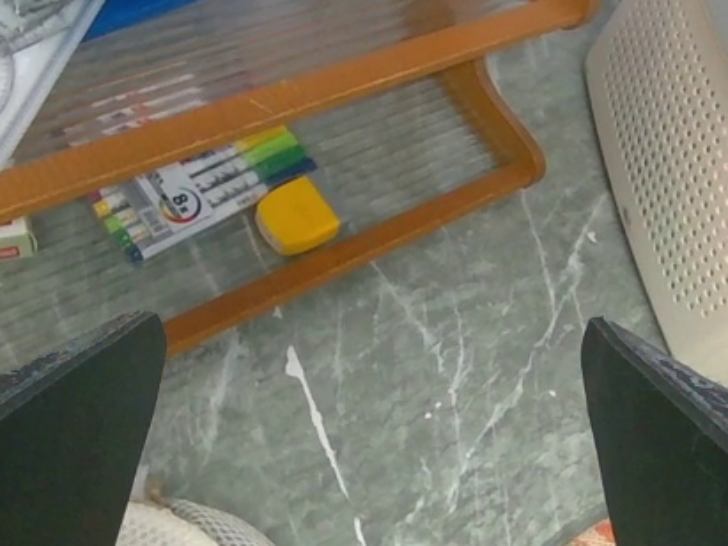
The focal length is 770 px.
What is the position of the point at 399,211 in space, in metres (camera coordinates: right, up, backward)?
(0.027, 0.045, -0.558)

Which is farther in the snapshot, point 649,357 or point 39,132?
point 39,132

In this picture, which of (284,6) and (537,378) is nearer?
(284,6)

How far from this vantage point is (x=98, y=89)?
36.1 cm

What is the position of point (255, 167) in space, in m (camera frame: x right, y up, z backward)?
(-0.071, 0.071, -0.512)

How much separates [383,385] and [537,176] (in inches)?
7.91

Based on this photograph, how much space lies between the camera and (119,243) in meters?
0.489

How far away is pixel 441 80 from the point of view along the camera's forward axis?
2.027ft

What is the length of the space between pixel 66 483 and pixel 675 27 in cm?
53.2

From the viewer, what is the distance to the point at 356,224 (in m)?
0.543

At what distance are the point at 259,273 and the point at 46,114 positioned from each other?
0.189m

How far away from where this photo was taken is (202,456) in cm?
45.0

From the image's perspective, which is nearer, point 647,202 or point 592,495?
point 592,495

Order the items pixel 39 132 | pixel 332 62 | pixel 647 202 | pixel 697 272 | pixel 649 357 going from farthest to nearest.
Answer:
1. pixel 647 202
2. pixel 697 272
3. pixel 332 62
4. pixel 39 132
5. pixel 649 357

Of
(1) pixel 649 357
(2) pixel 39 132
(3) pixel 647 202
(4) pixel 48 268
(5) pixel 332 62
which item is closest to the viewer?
(1) pixel 649 357

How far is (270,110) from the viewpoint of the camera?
1.227 feet

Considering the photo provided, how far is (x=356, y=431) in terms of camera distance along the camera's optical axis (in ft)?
1.571

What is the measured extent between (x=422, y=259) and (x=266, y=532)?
0.696 ft

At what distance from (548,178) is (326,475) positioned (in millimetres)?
300

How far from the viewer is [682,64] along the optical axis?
0.518 metres

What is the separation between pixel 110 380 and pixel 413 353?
1.295 ft

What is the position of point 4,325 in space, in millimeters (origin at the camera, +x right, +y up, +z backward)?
(-208, -30, -454)

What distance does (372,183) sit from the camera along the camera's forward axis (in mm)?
563
